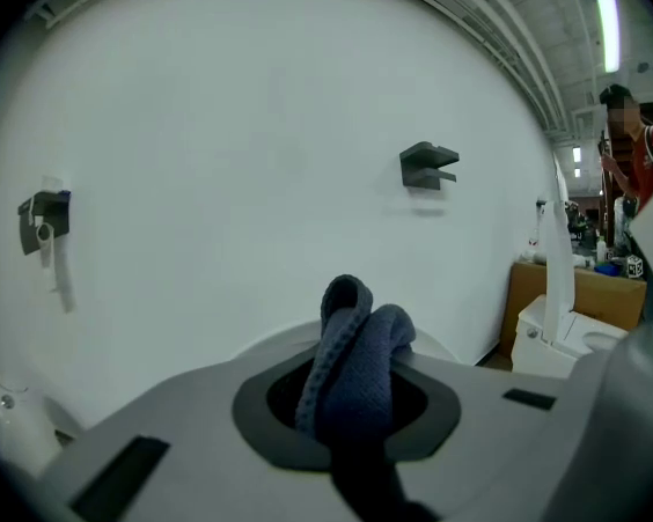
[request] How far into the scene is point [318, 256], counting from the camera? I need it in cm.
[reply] approximately 39.7 cm
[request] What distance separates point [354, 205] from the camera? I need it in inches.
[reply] approximately 16.1 in
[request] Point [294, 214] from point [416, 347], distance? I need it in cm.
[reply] approximately 58.2 cm
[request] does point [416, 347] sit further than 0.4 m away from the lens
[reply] yes
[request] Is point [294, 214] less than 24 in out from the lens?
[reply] yes
